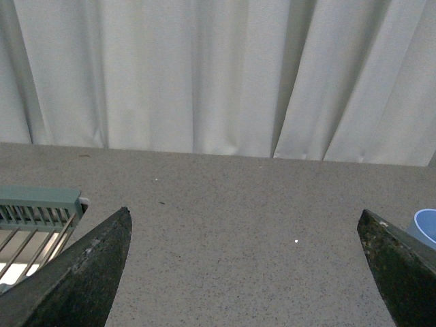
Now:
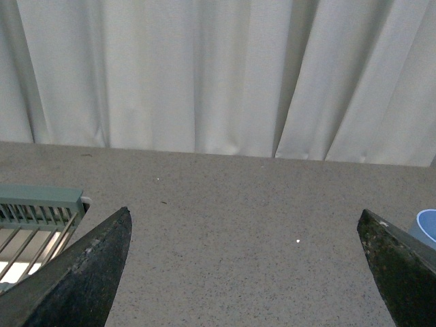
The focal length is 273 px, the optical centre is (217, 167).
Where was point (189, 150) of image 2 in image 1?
[188, 151]
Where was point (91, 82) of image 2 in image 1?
[89, 83]
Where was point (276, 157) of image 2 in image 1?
[275, 157]
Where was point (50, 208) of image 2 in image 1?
[48, 209]
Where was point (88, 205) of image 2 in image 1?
[86, 206]
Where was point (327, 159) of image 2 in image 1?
[325, 159]
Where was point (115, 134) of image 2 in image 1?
[113, 135]
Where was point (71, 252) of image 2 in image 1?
on the gripper
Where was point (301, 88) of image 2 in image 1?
[299, 88]
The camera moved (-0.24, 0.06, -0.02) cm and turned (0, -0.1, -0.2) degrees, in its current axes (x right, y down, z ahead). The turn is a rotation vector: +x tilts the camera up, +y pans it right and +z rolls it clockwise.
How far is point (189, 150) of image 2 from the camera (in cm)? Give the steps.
Match in image 1: (188, 151)
Lens distortion: small
Without the rotation = (188, 151) rotated by (0, 0.1, 0.2) degrees = (189, 151)
Parallax in y = 151 − 150 = 1 px, too small to triangulate
Depth ≈ 66.0 cm
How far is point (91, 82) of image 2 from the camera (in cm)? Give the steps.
Match in image 1: (89, 83)
Lens distortion: small
Without the rotation = (89, 83) rotated by (0, 0.1, 0.2) degrees = (90, 83)
Parallax in x = 90 − 91 = -1 px, too small to triangulate
Depth ≈ 59.3 cm
